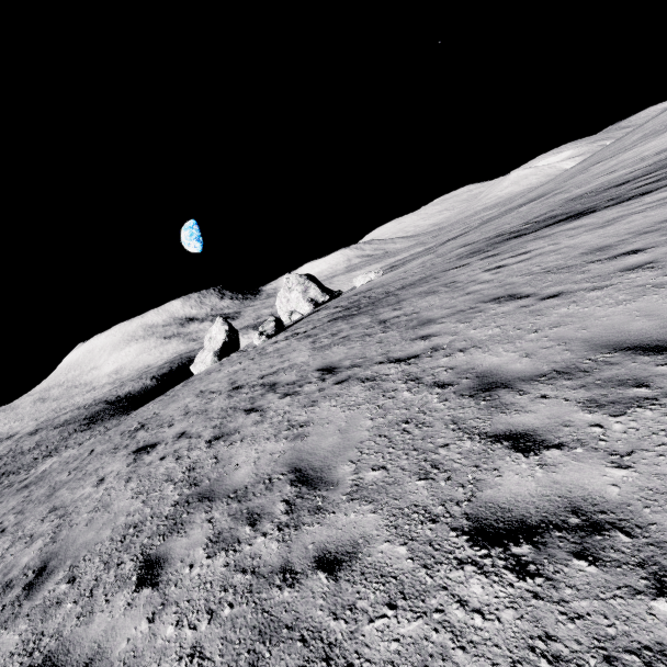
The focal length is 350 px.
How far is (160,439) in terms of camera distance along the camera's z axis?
9.32 meters

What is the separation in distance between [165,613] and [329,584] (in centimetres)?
165

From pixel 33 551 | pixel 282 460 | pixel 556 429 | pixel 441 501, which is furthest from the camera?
pixel 33 551

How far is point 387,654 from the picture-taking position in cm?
207

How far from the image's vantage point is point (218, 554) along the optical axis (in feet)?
11.7

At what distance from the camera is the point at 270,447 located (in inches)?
216

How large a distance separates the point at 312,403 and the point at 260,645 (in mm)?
4116

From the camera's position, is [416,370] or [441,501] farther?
[416,370]

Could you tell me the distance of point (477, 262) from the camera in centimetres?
1292

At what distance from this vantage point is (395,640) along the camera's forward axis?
2.13m

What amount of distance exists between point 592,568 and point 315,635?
5.92 ft

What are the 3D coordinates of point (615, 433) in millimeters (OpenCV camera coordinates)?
(2322, 832, 2906)

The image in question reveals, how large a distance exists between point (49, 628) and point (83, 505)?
12.6 ft

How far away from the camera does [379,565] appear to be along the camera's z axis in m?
2.65

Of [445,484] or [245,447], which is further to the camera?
[245,447]

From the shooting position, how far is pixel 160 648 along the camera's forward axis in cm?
277

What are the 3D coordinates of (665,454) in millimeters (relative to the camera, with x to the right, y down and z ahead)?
(2389, 879, 2546)

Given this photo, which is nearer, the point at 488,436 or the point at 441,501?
the point at 441,501

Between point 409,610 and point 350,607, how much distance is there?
0.44 metres

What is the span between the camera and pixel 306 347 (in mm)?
12364

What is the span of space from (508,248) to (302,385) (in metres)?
9.61

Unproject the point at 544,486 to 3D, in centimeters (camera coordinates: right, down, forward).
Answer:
(163, 119, 271)

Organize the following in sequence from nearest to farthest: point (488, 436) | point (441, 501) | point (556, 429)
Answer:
point (441, 501) < point (556, 429) < point (488, 436)
